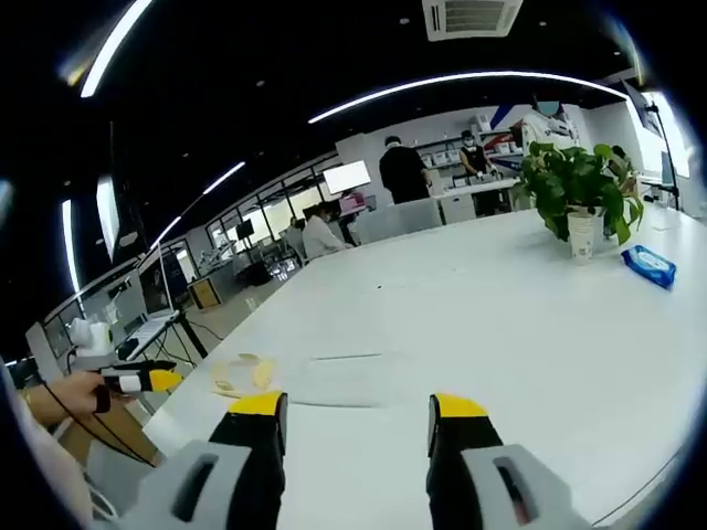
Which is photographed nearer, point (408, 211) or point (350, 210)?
point (408, 211)

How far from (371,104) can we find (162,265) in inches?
170.86

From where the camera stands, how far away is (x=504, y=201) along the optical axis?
2.961m

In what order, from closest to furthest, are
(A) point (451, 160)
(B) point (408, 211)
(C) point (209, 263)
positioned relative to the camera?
1. (B) point (408, 211)
2. (A) point (451, 160)
3. (C) point (209, 263)

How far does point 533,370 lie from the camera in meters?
0.215

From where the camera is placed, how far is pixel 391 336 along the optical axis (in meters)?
0.409

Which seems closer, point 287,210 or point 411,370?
point 411,370

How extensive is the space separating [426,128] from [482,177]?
6.031 feet

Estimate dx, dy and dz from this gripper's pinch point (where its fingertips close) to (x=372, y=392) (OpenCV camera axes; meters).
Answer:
(0.014, 0.098, 0.170)

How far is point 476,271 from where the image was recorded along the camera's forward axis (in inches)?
20.46

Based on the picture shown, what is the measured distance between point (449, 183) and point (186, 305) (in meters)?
6.605

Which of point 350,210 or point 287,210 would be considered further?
point 287,210

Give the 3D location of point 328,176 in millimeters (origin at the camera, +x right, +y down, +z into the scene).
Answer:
(-334, -1388, 2785)

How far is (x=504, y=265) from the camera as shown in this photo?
1.604ft

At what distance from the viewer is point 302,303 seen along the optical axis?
71.6 cm

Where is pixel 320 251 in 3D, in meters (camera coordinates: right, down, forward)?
(-0.350, -0.331, 2.405)

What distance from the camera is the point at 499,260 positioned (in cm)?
52.3

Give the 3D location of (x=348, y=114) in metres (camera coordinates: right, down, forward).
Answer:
(-0.109, -3.138, 3.492)

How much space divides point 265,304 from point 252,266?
415.4 centimetres

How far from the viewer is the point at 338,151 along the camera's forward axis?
4592 millimetres

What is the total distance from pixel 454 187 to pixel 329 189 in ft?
9.149

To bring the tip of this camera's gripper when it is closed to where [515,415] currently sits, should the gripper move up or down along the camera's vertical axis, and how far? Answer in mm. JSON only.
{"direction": "down", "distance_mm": 89}

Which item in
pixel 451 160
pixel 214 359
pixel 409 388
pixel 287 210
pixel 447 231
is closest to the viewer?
pixel 409 388

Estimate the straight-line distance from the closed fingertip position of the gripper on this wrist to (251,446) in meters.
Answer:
0.083

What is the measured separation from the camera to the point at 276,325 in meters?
0.623

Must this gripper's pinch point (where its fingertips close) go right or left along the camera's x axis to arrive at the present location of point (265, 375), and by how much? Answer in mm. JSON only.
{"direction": "left", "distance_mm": 186}

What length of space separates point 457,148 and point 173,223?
6592 mm
